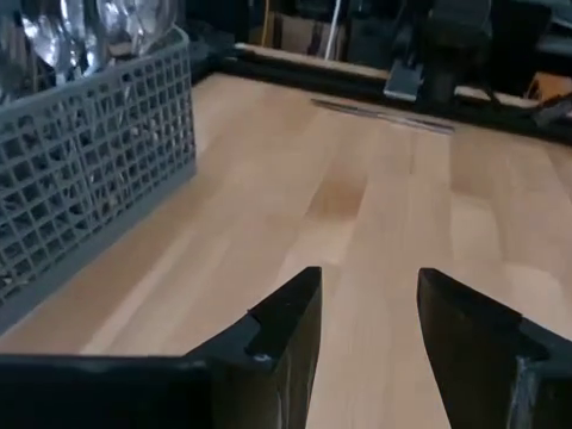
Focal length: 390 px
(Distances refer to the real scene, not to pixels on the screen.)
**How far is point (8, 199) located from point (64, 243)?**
57 millimeters

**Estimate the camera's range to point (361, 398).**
231 millimeters

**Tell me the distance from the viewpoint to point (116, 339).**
258 millimeters

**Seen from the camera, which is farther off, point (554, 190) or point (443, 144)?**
point (443, 144)

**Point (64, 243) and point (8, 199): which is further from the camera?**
point (64, 243)

